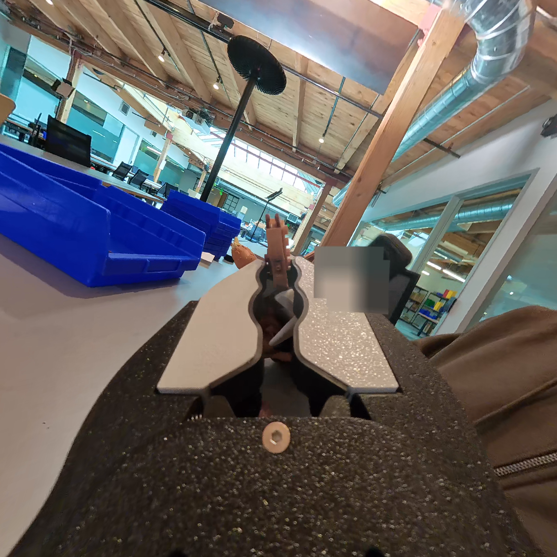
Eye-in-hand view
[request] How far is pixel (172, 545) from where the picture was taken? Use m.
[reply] 0.037 meters
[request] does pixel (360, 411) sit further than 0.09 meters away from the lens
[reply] no
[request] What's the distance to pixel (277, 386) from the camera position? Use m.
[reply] 0.278 meters
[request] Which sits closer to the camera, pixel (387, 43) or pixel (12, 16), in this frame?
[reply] pixel (387, 43)
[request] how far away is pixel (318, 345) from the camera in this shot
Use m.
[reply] 0.075 meters
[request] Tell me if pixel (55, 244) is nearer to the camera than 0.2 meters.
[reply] no
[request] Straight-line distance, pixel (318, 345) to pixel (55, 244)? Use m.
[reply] 0.369 meters
